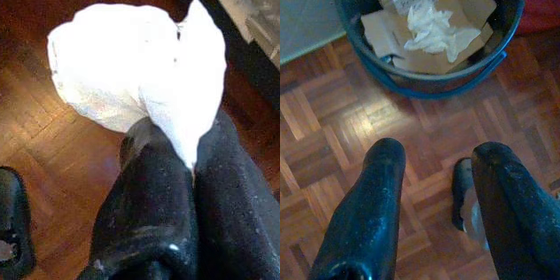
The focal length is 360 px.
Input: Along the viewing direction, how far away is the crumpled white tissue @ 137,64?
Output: about 7.9 cm
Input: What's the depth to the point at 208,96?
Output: about 7.6 cm
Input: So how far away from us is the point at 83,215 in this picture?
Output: about 63.5 cm
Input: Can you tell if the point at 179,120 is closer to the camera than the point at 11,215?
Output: yes
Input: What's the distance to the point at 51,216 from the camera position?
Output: about 64.0 cm
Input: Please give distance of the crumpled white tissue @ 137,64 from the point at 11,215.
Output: about 59.7 cm
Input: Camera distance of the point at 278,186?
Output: about 62.5 cm
